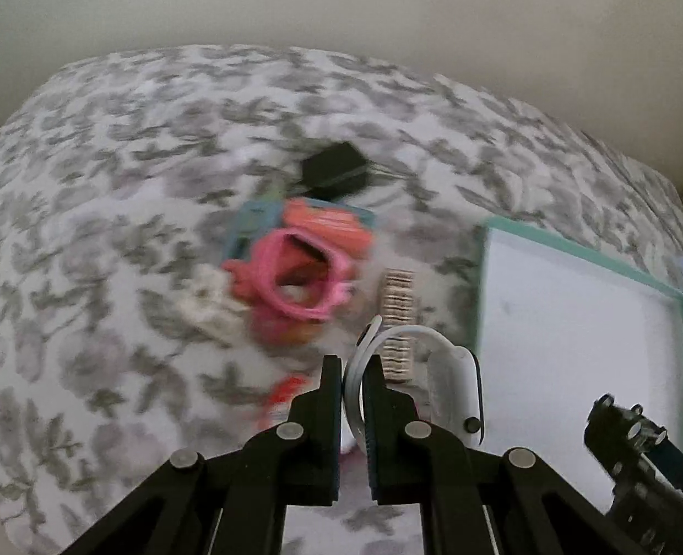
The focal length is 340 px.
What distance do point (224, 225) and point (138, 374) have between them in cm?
14.1

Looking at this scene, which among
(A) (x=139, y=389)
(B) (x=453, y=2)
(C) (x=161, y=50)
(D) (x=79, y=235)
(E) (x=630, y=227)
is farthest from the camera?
(C) (x=161, y=50)

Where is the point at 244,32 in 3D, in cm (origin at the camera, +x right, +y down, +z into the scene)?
(-16.0, -39.8, 43.1)

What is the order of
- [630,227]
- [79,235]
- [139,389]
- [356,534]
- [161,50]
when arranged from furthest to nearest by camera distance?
[161,50] → [630,227] → [79,235] → [139,389] → [356,534]

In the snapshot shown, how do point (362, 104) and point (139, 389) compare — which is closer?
point (139, 389)

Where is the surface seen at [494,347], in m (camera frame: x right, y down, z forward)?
(0.115, 0.053, 0.233)

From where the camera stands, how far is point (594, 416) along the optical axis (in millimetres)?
130

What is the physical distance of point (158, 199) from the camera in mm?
280

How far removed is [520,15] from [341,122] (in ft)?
1.041

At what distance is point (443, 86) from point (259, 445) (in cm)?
45.7

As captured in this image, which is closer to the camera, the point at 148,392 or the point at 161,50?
the point at 148,392

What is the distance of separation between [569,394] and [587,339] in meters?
0.055

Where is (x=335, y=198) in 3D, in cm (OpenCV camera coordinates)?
(-0.5, -6.7, 28.4)

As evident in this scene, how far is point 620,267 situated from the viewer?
245 millimetres

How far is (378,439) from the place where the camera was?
0.253ft

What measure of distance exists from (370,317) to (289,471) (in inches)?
7.04

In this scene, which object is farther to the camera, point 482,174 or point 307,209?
point 482,174

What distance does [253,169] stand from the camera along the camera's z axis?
29.9 centimetres

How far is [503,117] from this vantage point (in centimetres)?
36.6

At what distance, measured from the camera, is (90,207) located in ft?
0.890

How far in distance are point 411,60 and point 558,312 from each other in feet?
1.339

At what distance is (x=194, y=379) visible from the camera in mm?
216

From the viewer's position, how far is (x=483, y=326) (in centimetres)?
24.1
